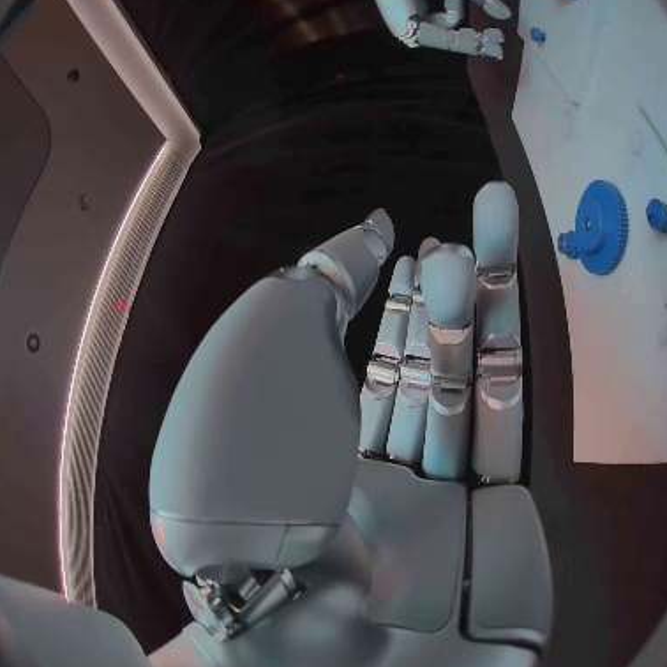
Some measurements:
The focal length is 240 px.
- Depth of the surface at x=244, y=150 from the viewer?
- Roughly 1058 millimeters
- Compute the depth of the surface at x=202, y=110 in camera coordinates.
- Roughly 1113 millimeters
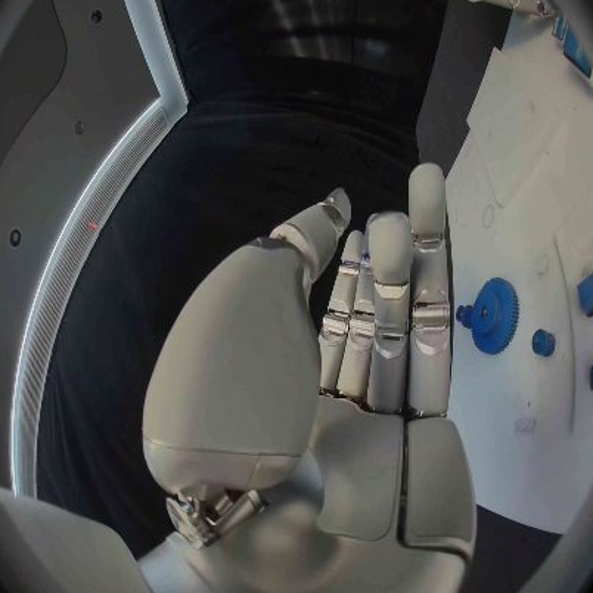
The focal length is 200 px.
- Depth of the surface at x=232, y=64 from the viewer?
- Roughly 880 millimeters
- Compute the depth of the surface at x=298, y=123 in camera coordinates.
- Roughly 921 millimeters
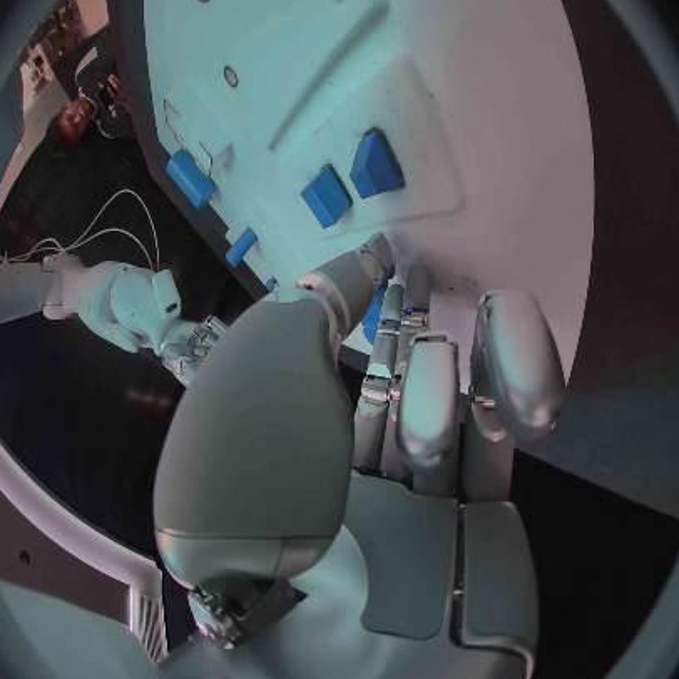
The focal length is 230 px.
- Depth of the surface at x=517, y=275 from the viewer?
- Roughly 90 millimeters
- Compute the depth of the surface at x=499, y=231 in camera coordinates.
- Roughly 82 millimeters
